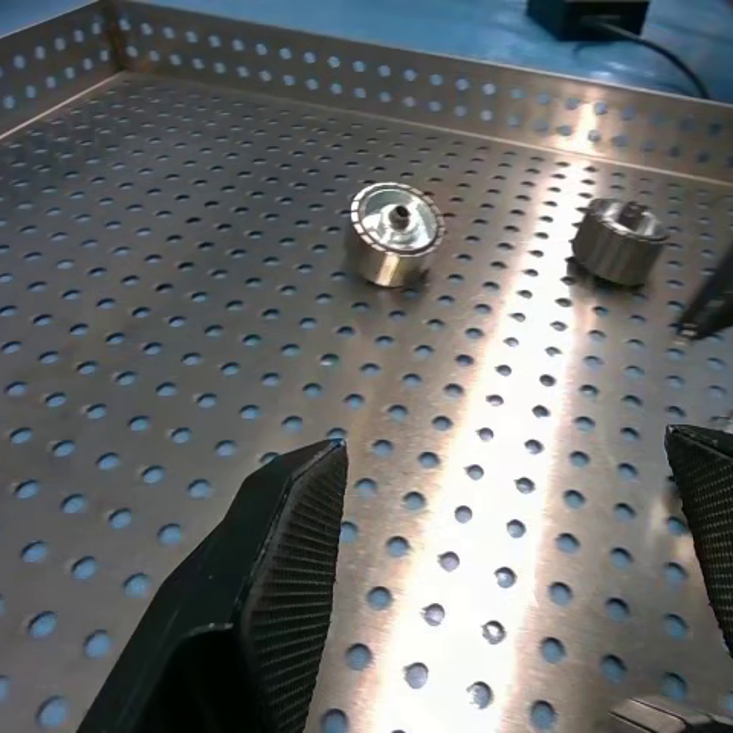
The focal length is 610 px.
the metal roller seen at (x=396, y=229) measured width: 4.1 cm
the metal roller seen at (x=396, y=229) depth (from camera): 25.2 cm
